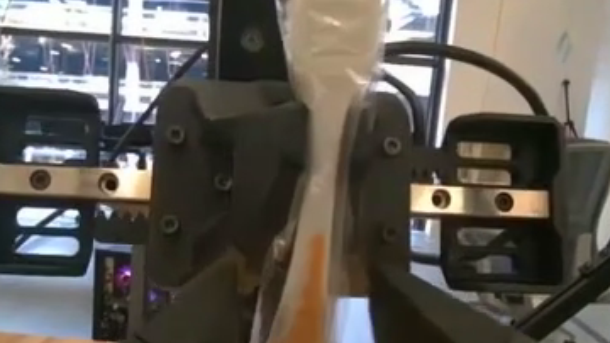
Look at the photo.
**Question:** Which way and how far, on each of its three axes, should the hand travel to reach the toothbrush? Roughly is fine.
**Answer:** Right: 0 in, up: 2 in, forward: 0 in

